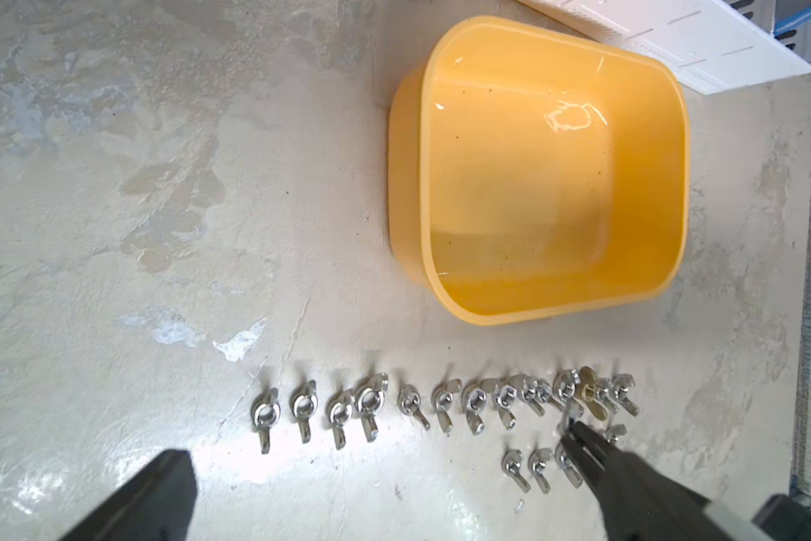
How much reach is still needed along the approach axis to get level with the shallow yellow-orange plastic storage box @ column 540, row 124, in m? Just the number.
0.282
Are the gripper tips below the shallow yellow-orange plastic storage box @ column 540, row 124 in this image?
yes
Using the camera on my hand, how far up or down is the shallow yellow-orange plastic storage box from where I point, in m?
up: 0.001
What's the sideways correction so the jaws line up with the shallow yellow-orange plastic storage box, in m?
right: 0.110
